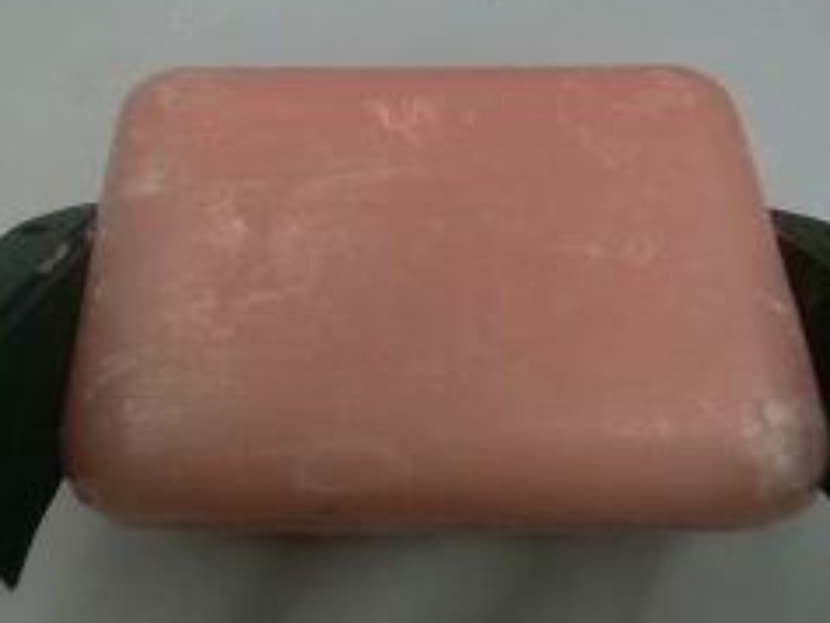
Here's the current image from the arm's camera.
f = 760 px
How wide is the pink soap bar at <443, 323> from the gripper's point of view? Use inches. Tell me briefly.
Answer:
Edge to edge, the pink soap bar at <443, 323> spans 1.9 inches.
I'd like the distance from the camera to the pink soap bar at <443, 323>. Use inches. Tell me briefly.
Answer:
The depth of the pink soap bar at <443, 323> is 2.9 inches.
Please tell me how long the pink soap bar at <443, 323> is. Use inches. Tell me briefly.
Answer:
The physical length of the pink soap bar at <443, 323> comes to roughly 2.8 inches.
